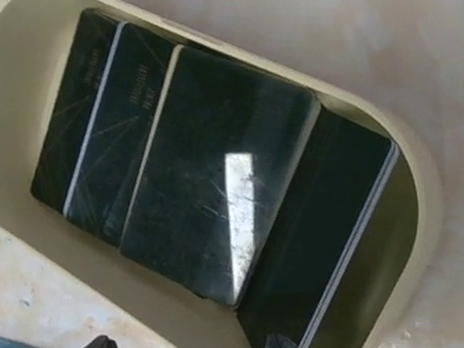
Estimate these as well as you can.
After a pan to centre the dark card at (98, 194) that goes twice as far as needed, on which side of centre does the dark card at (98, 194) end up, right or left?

Right.

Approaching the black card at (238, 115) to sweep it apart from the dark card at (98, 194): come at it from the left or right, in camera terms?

Left.

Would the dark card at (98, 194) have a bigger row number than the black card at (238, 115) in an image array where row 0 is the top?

Yes.

